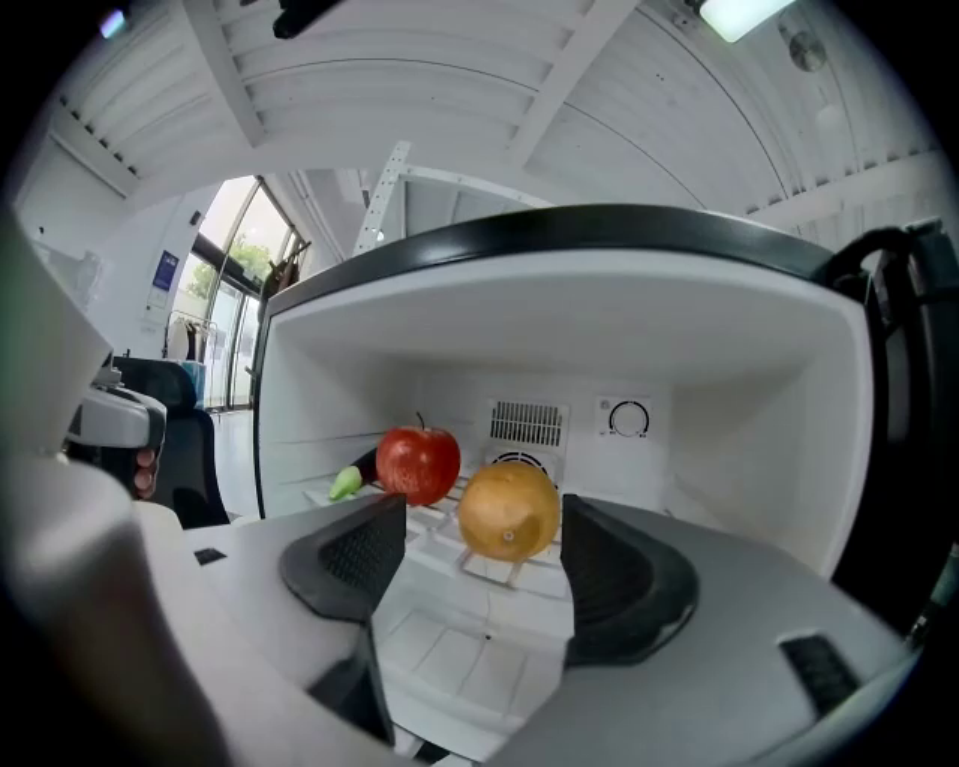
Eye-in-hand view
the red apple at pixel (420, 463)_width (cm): 7.5
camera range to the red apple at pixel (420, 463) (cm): 17.6
